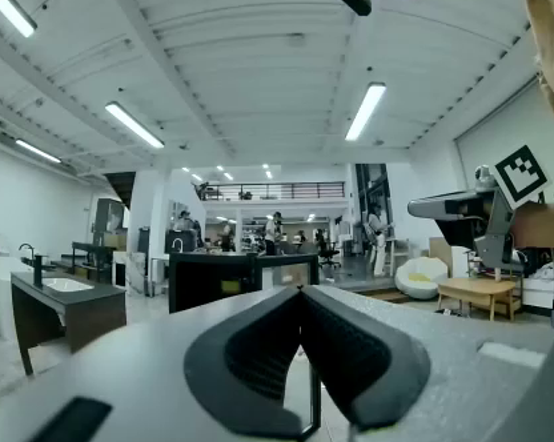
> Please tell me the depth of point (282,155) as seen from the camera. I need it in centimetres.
around 412.2 centimetres
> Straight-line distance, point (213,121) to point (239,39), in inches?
around 63.2 inches
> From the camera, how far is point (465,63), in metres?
around 1.300 metres
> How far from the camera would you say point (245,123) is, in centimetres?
around 300.8 centimetres
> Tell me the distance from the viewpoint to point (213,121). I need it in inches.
around 115.6 inches
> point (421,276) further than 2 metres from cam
yes
